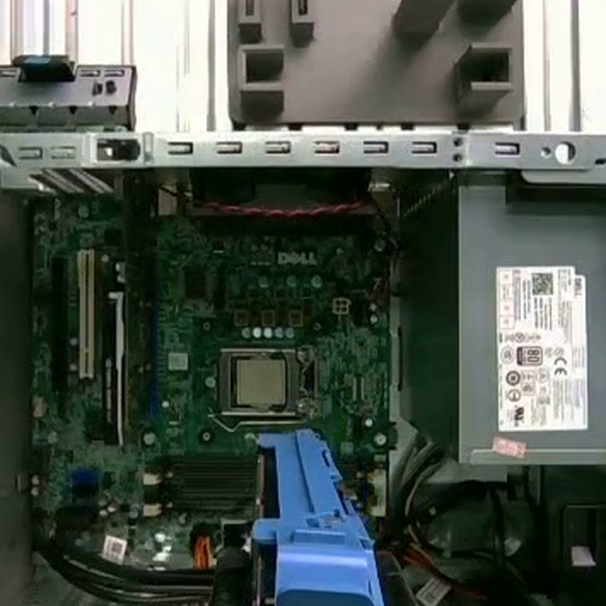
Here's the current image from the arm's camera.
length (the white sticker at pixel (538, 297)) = 0.08 metres
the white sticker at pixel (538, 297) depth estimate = 0.32 metres
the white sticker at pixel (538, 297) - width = 0.04 metres
